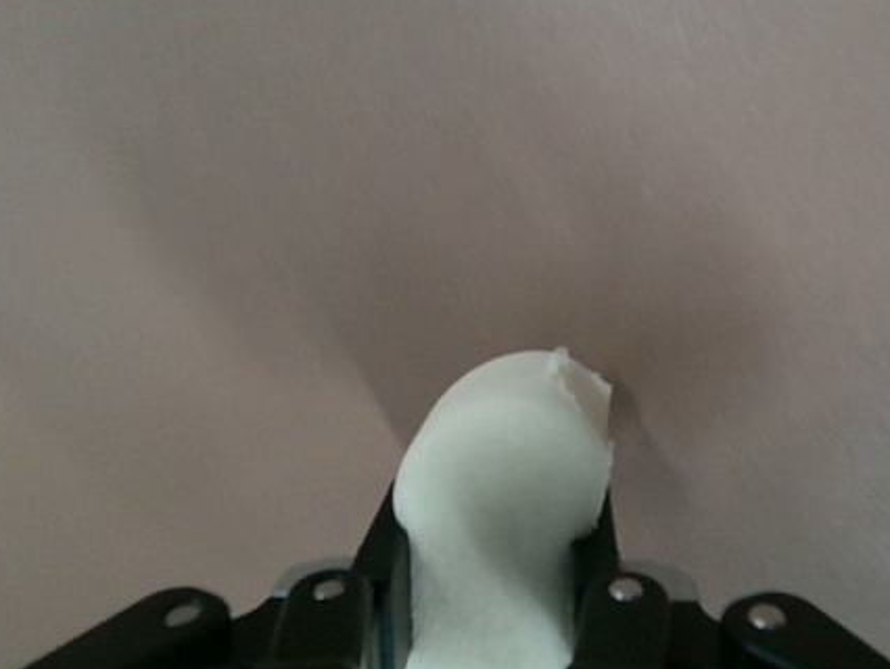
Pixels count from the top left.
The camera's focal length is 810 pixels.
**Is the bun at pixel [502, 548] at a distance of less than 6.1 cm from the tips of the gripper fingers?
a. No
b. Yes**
b

